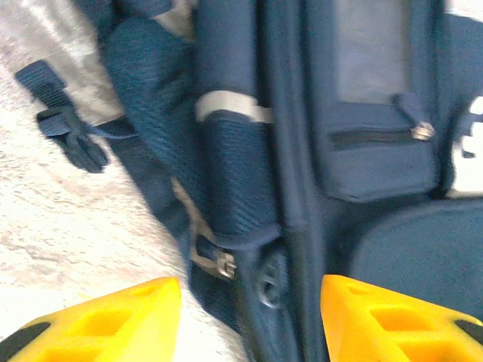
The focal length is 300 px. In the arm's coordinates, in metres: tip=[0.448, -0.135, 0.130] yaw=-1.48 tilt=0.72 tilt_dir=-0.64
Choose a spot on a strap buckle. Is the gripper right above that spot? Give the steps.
Strap buckle: at (75, 147)
Spot straight below the gripper: (163, 247)
Error right in the image ≈ -0.050 m
Error up in the image ≈ 0.057 m
Image right, in the arm's axes = (cos(yaw), sin(yaw)) = (cos(-1.48), sin(-1.48)) = (0.091, -0.996)
Image up, in the arm's axes = (-sin(yaw), cos(yaw)) = (0.996, 0.091)
Move = error right × image right + error up × image up = -0.050 × (0.091, -0.996) + 0.057 × (0.996, 0.091) = (0.052, 0.055) m
Target = tip + move = (0.448, -0.135) + (0.052, 0.055) = (0.500, -0.080) m
Length of the move = √(0.052² + 0.055²) = 0.076 m
Lined up (within 0.02 m)? 0.076 ≥ 0.02, so no
